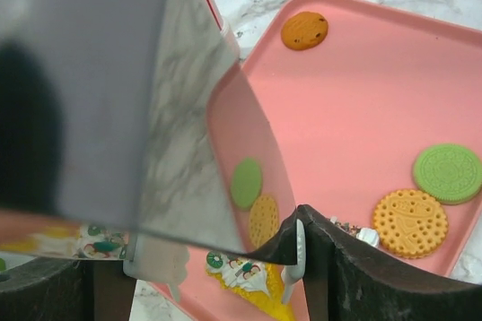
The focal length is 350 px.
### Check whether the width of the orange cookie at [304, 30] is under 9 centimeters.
yes

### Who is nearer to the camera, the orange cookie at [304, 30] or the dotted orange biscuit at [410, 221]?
the dotted orange biscuit

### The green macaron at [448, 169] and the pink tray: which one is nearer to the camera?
the green macaron

